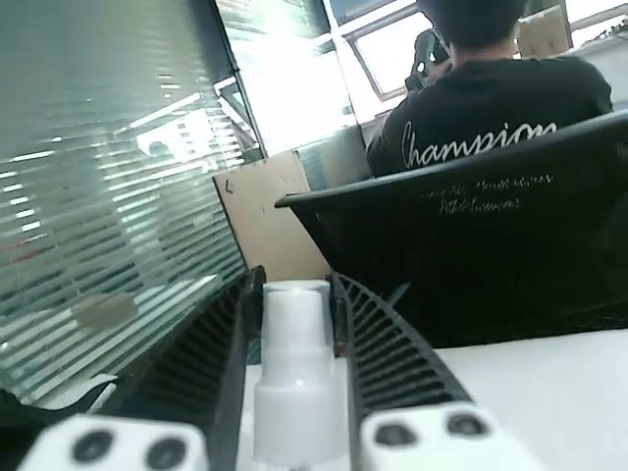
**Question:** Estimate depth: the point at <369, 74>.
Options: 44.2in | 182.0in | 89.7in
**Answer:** 89.7in

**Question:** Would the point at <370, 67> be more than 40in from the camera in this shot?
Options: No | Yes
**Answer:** Yes

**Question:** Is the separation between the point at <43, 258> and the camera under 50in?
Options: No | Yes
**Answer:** Yes

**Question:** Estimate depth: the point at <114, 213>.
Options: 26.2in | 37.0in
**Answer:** 37.0in

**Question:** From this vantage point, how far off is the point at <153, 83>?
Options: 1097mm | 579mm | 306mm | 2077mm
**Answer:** 1097mm

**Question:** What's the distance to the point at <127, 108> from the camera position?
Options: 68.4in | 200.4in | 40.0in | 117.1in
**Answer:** 40.0in

